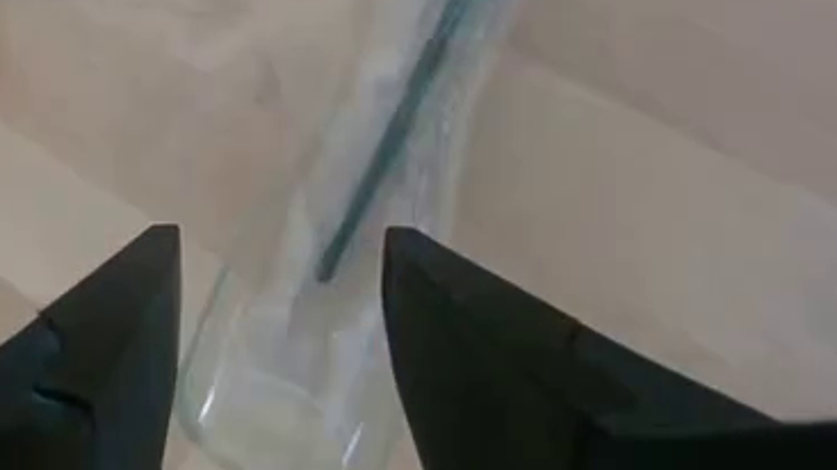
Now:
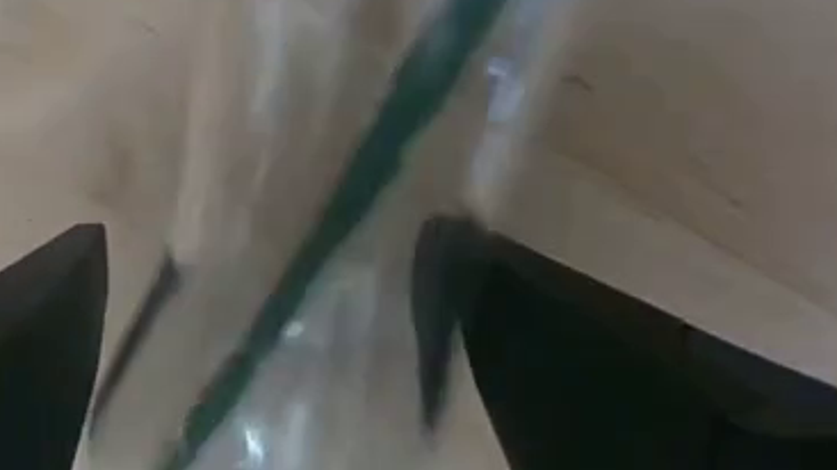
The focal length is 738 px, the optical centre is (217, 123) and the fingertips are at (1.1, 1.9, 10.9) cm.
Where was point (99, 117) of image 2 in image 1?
[260, 54]
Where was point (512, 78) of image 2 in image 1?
[487, 38]
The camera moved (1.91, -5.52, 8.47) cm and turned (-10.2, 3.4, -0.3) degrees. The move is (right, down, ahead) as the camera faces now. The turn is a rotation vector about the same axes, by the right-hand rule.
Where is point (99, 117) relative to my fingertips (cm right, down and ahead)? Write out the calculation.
In image 1: (260, 54)
Lens distortion: small
Without the rotation = (260, 54) rotated by (10.2, -3.4, 0.3) degrees = (217, -82)
Parallax in y = -82 − 117 = -199 px
Pixels from centre = -82 − 123 = -205 px
Depth = (focal length × move down − pixels from centre × move ahead) ÷ parallax = (738 × (-5.52) − (-205) × 8.47) ÷ (-199) = (-4073.76 − (-1736.35)) ÷ (-199) = -2337.41 ÷ (-199) = 11.7 cm
Right of the camera = (x − centre x) × depth ÷ focal length = (99 − 217) × 11.7 ÷ 738 = -1.9 cm
Down from the camera = (y − centre y) × depth ÷ focal length = (117 − 123) × 11.7 ÷ 738 = -0.1 cm
Offset = (right, down, depth) − fingertips = (-1.9, -0.1, 11.7) − (1.1, 1.9, 10.9) = (-3.0, -2.0, 0.8) cm
Is that point where the fingertips would close? maybe
